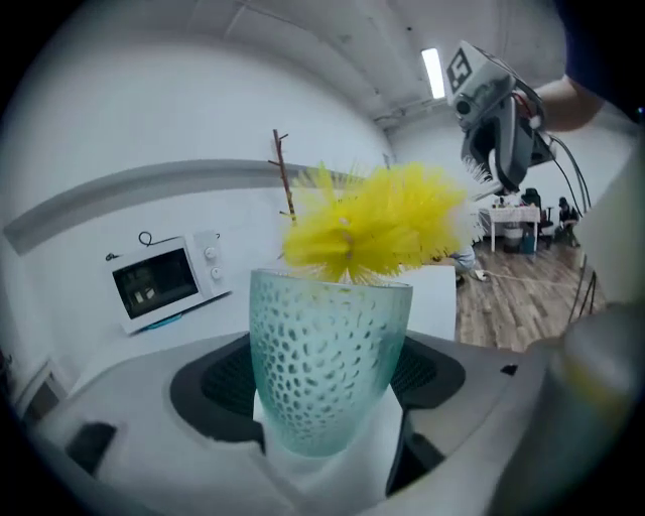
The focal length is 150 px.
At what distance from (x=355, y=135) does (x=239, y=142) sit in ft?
6.160

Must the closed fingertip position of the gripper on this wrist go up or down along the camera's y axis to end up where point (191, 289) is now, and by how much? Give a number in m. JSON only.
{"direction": "down", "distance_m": 0.057}

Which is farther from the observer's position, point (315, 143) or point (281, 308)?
point (315, 143)

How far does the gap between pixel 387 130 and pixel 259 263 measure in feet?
14.300

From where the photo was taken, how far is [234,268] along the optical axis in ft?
3.091

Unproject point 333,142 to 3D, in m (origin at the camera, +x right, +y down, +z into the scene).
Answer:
(0.121, -1.343, 1.535)

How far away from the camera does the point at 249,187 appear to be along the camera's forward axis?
1.024 meters

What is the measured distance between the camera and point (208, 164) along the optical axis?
0.732 m

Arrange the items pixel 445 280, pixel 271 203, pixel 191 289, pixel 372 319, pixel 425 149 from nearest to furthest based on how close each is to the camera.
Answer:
1. pixel 372 319
2. pixel 445 280
3. pixel 191 289
4. pixel 271 203
5. pixel 425 149

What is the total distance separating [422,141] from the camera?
2665mm

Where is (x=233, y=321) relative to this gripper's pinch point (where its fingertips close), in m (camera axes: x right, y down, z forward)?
(-0.228, 0.107, 0.217)

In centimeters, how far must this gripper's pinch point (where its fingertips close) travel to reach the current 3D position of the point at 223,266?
53.4

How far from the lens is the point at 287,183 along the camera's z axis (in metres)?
1.018

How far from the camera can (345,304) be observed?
4.7cm

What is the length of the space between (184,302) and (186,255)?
0.523 ft

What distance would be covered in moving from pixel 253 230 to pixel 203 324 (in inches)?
32.99

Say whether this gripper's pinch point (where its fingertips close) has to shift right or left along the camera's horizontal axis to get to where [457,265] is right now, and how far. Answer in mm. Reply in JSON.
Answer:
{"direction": "right", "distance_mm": 1336}

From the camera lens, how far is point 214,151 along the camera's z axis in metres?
0.705

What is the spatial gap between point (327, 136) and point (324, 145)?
17.5 centimetres

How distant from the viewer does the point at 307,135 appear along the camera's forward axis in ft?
4.127

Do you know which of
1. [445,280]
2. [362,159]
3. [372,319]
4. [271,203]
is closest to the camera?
[372,319]

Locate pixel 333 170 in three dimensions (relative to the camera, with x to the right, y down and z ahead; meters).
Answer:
(0.112, -0.932, 1.512)

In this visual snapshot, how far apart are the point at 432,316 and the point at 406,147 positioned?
14.070 feet

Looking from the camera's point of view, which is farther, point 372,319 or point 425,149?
point 425,149

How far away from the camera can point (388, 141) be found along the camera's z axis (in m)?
3.132

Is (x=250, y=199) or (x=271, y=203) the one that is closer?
(x=250, y=199)

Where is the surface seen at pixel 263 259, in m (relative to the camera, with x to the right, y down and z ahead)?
(-0.447, 0.019, 1.105)
